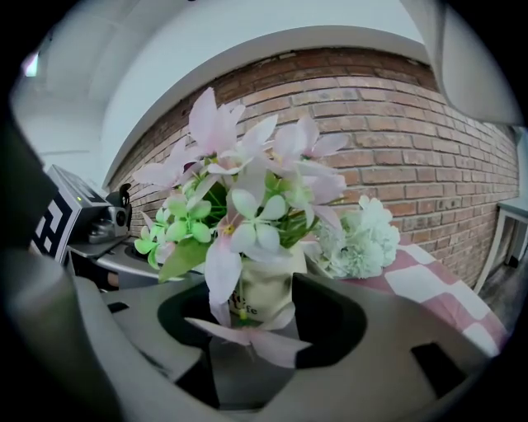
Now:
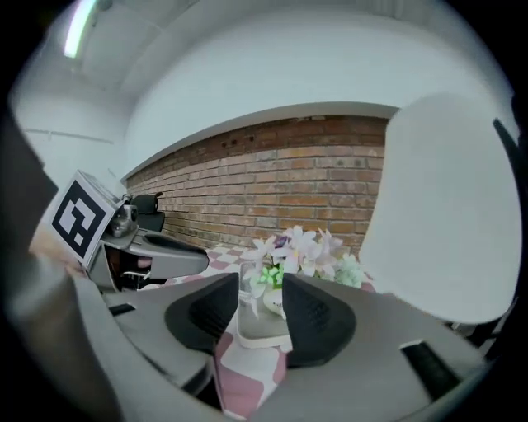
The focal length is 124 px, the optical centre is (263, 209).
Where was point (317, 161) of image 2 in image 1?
[293, 98]
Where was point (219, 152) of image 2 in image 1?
[180, 122]
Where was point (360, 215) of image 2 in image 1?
[364, 159]
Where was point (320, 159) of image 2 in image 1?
[297, 96]
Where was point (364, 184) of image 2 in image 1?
[361, 118]
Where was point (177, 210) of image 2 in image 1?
[150, 201]
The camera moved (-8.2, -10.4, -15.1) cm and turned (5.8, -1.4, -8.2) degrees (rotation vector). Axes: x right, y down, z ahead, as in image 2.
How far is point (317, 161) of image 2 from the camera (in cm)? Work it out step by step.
In image 1: (293, 98)
Lens distortion: too large to triangulate
Depth: about 51.9 cm
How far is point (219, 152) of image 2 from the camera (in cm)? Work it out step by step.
In image 1: (180, 122)
Lens distortion: too large to triangulate
Depth: about 69.9 cm
